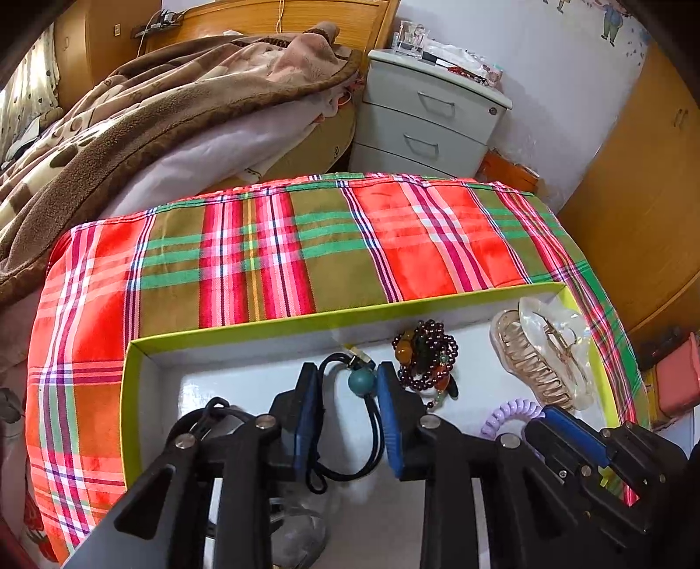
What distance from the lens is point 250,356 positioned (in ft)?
0.391

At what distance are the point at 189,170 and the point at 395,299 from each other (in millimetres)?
312

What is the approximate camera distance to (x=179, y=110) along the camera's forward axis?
0.265 meters

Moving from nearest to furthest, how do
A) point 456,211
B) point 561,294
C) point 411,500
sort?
point 411,500, point 561,294, point 456,211

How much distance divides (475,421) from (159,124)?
47.1 centimetres

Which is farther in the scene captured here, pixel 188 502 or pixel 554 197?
pixel 554 197

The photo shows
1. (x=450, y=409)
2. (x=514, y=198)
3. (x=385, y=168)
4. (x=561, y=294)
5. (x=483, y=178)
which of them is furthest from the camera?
(x=483, y=178)

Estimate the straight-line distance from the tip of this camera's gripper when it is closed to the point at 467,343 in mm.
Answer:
77

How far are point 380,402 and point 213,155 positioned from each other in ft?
1.201

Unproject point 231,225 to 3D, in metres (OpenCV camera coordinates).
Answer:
(-0.080, -0.053, 0.170)

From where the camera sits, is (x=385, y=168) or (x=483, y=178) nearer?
(x=385, y=168)

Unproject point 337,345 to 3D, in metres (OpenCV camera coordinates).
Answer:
(-0.004, 0.022, 0.131)

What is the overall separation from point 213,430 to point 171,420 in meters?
0.023

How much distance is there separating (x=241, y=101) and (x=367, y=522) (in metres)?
0.490

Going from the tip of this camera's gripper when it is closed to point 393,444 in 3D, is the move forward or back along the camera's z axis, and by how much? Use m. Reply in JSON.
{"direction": "back", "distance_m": 0.056}

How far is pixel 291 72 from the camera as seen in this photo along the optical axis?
1.410 feet

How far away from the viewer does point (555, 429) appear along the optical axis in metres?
0.096

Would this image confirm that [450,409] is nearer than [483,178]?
Yes

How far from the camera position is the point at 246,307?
142 mm

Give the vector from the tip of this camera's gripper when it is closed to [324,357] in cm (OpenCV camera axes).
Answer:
(-1.0, -0.6, 0.2)

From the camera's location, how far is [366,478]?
0.105 metres

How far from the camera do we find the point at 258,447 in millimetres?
66

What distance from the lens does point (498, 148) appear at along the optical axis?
773 mm

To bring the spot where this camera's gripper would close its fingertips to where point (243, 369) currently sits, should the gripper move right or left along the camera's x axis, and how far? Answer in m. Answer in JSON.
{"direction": "left", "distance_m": 0.050}

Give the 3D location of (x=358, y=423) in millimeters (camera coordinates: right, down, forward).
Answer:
(6, 58, 118)

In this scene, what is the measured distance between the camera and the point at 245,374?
122 millimetres

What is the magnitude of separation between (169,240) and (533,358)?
239mm
